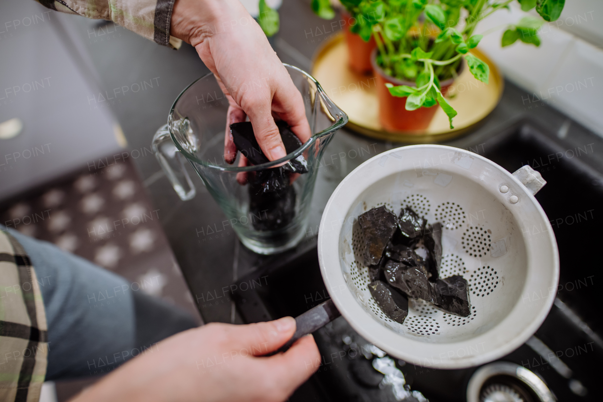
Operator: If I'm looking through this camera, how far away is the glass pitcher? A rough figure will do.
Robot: About 374 millimeters
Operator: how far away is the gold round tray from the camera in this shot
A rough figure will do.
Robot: About 534 millimeters
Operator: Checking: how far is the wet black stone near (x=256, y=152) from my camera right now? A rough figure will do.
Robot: About 352 millimeters
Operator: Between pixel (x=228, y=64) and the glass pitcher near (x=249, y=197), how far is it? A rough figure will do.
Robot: About 126 millimeters
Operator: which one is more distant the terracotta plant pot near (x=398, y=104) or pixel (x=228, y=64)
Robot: The terracotta plant pot near (x=398, y=104)
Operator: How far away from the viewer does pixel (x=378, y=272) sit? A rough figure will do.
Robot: About 341 millimeters
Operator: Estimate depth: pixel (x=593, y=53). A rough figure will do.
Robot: About 446 millimeters
